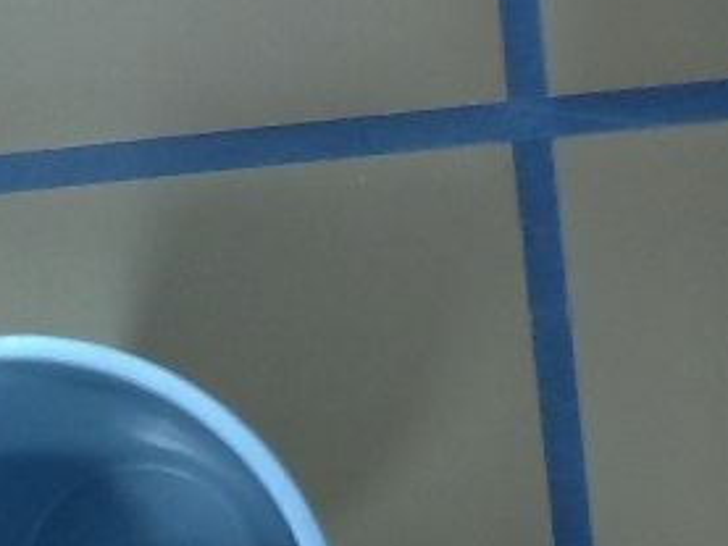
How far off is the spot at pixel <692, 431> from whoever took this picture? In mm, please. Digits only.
307
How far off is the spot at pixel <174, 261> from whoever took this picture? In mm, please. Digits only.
301
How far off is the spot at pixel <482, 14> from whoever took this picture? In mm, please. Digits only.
303
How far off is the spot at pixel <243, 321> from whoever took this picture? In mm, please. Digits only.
302
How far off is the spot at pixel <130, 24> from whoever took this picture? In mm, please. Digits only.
300
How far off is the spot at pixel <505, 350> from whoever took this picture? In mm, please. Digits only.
305
